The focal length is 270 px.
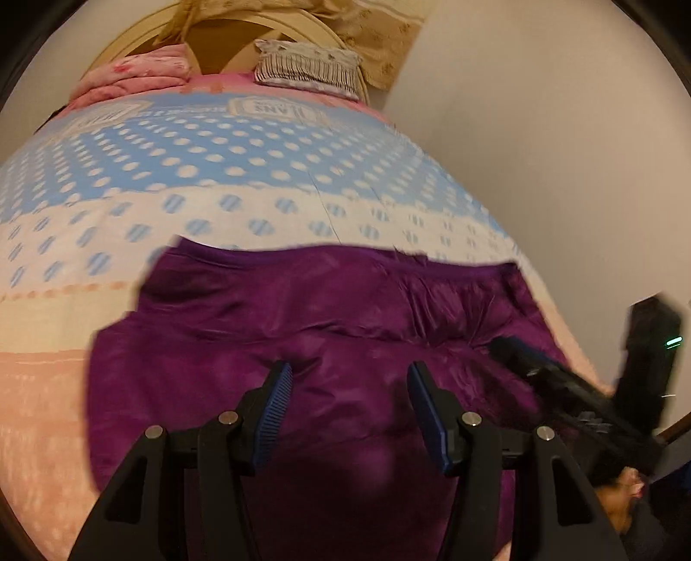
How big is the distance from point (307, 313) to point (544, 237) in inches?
58.58

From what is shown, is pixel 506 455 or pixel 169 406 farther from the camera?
pixel 169 406

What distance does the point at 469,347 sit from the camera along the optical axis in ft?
0.687

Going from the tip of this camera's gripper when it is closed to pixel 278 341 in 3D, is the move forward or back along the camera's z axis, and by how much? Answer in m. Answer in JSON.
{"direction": "forward", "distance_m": 0.025}

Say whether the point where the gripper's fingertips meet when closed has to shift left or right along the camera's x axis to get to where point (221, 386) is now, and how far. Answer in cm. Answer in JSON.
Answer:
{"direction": "left", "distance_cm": 7.0}

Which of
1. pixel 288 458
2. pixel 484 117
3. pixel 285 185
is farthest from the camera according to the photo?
pixel 484 117

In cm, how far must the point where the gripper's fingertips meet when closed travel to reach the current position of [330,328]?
4.0

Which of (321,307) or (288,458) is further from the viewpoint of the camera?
(321,307)

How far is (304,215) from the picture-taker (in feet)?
1.049

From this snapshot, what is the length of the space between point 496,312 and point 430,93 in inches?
76.13

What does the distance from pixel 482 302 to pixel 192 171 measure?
0.410m

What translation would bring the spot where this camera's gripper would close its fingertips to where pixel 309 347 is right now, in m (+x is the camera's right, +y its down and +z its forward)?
(-0.022, -0.005, 0.024)

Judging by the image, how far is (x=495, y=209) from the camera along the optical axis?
1.395 metres

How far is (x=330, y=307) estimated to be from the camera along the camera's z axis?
0.566 feet

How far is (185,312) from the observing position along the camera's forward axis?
15.4 centimetres

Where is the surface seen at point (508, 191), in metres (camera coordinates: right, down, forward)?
(0.969, -0.634, 1.279)

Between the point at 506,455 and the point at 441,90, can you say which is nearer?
the point at 506,455

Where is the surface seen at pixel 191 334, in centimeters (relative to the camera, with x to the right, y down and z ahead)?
(-9.9, 2.4, 14.8)

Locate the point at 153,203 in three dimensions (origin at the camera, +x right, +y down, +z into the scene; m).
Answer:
(-0.239, -0.116, 0.247)

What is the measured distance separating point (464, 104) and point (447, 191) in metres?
1.507

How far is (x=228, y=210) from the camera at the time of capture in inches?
11.04

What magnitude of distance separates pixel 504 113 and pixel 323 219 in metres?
1.683

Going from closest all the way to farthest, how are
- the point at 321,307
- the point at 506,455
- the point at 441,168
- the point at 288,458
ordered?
the point at 506,455 → the point at 288,458 → the point at 321,307 → the point at 441,168

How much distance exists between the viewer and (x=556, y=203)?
1.004 m

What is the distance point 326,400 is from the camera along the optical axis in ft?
0.450

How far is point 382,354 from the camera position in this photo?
0.165 metres

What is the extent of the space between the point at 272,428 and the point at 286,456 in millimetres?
43
